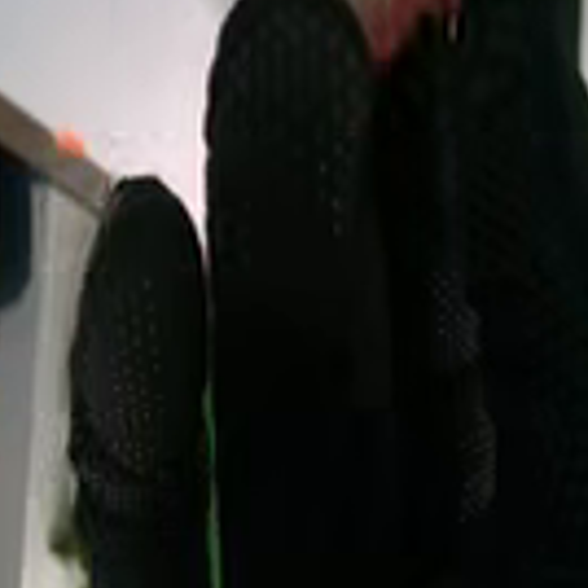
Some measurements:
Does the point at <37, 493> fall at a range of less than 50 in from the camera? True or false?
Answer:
False.
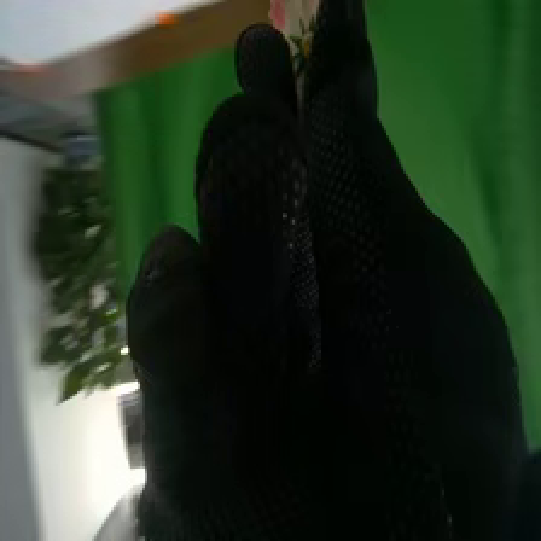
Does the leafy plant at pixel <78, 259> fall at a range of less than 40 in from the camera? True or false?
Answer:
False.
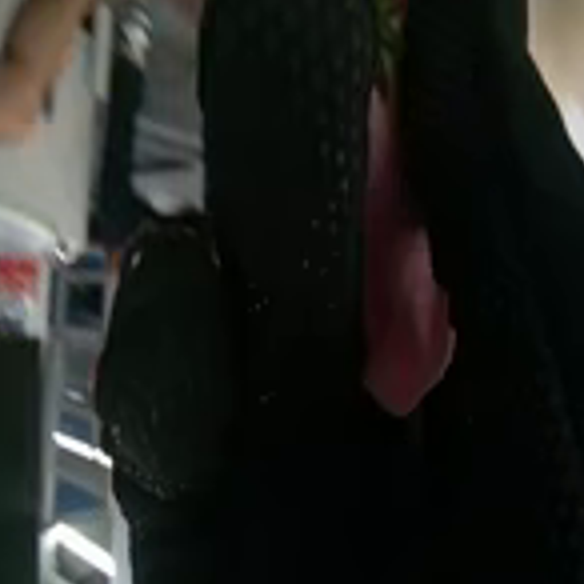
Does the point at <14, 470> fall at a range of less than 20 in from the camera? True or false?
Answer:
False.
